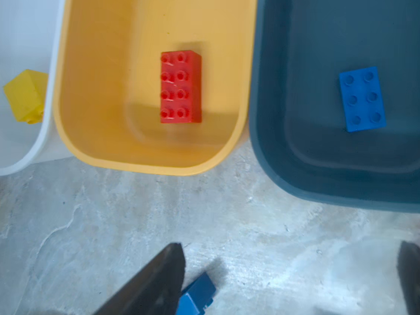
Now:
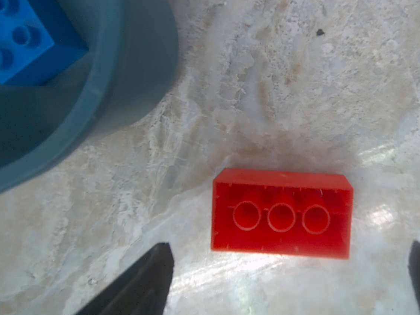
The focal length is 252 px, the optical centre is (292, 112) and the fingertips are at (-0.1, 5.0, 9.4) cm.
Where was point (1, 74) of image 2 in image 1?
[351, 127]
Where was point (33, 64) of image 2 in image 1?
[367, 129]
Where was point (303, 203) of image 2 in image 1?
out of view
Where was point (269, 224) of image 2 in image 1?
out of view
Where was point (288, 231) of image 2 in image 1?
out of view
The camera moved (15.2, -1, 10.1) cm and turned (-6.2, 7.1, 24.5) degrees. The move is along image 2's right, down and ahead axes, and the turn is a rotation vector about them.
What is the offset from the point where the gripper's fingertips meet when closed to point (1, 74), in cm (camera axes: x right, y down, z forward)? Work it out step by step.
Same point in image 1: (351, 127)
Lens distortion: small
Without the rotation = (351, 127) rotated by (6.2, -7.1, -24.5) degrees = (315, 82)
Disparity in x = 315 - 1 = 314 px
Pixels from centre = 315 - 292 = 23 px
Depth = (focal length * move right - pixels from centre * move ahead) / disparity = (252 * 15.2 - 23 * 10.1) / 314 = (3830.4 - 232.3) / 314 = 3598.1 / 314 = 11.5 cm
Right of the camera = (x - centre x) * depth / focal length = (1 - 292) * 11.5 / 252 = -13.3 cm
Down from the camera = (y - centre y) * depth / focal length = (74 - 112) * 11.5 / 252 = -1.7 cm
From the fingertips = (right, down, depth) - fingertips = (-13.3, -1.7, 11.5) - (-0.1, 5.0, 9.4) = (-13.2, -6.7, 2.1) cm
If I closed now, would that point be between the fingertips? no
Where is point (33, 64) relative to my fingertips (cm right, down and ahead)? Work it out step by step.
Same point in image 1: (367, 129)
Lens distortion: small
Without the rotation = (367, 129) rotated by (6.2, -7.1, -24.5) degrees = (330, 77)
Disparity in x = 330 - 33 = 297 px
Pixels from centre = 330 - 292 = 38 px
Depth = (focal length * move right - pixels from centre * move ahead) / disparity = (252 * 15.2 - 38 * 10.1) / 297 = (3830.4 - 383.8) / 297 = 3446.6 / 297 = 11.6 cm
Right of the camera = (x - centre x) * depth / focal length = (33 - 292) * 11.6 / 252 = -11.9 cm
Down from the camera = (y - centre y) * depth / focal length = (64 - 112) * 11.6 / 252 = -2.2 cm
From the fingertips = (right, down, depth) - fingertips = (-11.9, -2.2, 11.6) - (-0.1, 5.0, 9.4) = (-11.8, -7.2, 2.2) cm
If I closed now, would that point be between the fingertips? no
